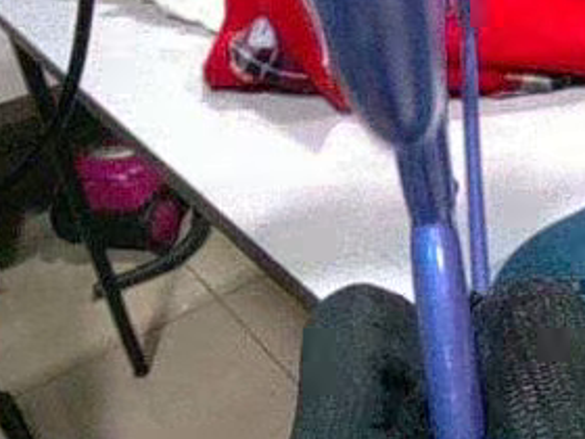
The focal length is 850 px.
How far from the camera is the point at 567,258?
32.2cm

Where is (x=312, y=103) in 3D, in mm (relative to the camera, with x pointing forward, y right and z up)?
(497, 13, 67)

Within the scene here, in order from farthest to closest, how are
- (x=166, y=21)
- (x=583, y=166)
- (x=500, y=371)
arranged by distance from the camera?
(x=166, y=21)
(x=583, y=166)
(x=500, y=371)

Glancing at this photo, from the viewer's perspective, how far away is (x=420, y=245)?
0.076 metres

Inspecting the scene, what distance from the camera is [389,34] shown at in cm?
6.2

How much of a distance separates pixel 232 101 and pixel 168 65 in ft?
0.223

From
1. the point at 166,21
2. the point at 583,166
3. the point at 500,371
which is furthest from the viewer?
the point at 166,21

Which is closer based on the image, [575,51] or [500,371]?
[500,371]

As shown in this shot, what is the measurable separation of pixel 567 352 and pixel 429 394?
0.044 ft

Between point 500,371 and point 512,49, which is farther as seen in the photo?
point 512,49

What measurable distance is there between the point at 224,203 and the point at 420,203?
0.336m

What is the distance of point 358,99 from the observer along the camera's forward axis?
0.065 m

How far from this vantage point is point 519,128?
0.454m

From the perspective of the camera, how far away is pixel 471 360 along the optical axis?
0.235 ft

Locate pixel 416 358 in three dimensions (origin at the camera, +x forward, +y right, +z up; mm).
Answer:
(79, 12, -13)

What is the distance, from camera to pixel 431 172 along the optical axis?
0.244 ft

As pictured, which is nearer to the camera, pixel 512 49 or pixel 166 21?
pixel 512 49

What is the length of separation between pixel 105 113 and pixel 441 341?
0.470 m

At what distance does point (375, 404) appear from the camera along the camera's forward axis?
0.072 m

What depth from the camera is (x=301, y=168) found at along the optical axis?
0.431 metres

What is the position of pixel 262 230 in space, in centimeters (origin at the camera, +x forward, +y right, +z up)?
(38.2, -1.2, -0.6)

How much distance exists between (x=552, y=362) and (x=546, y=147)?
15.01 inches

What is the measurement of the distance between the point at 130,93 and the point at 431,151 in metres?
0.463
